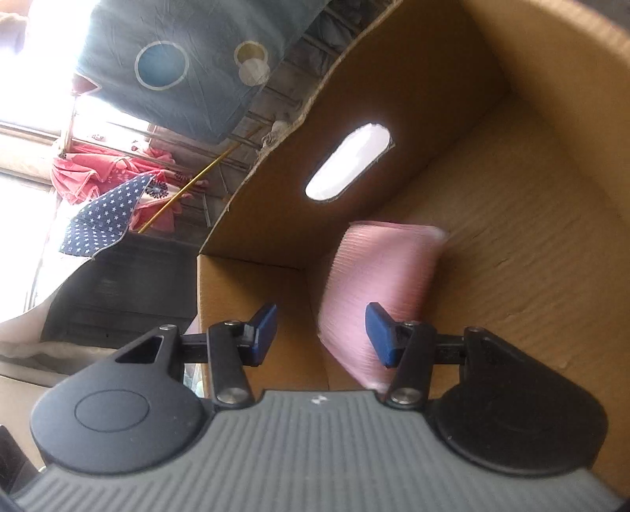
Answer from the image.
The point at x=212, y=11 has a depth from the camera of 75 centimeters.
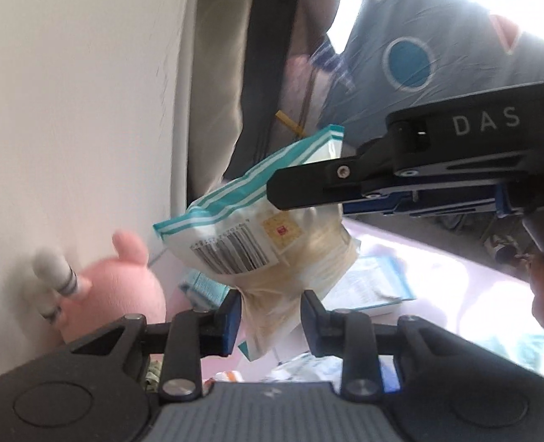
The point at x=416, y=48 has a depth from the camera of 101 centimeters.
